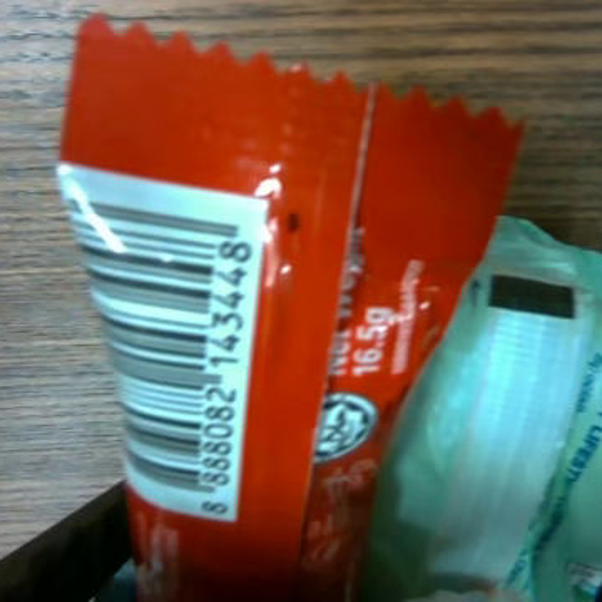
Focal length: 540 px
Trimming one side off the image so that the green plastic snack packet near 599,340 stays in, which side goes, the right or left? Left
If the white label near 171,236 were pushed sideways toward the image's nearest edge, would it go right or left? Left
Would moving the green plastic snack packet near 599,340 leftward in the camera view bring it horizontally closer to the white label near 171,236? Yes
